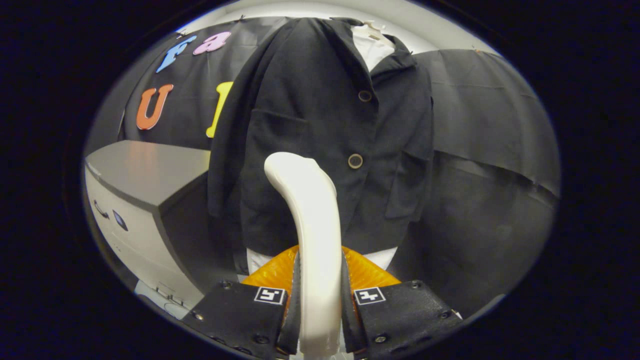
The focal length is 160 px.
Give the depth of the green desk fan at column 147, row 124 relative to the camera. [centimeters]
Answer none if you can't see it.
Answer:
none
